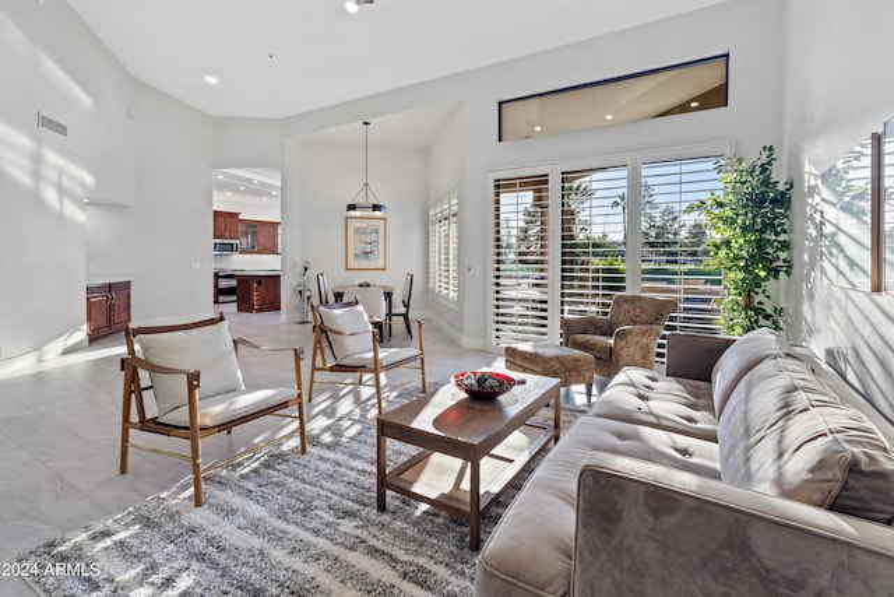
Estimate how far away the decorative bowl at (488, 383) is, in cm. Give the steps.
Edges: (454, 383), (516, 383)
Physical span ≈ 34.0 cm
Apparent span = 516 − 454 = 62 px
Focal length ≈ 450 px
Depth = focal length × physical span / apparent span = 450 × 34.0 / 62 = 246.8 cm
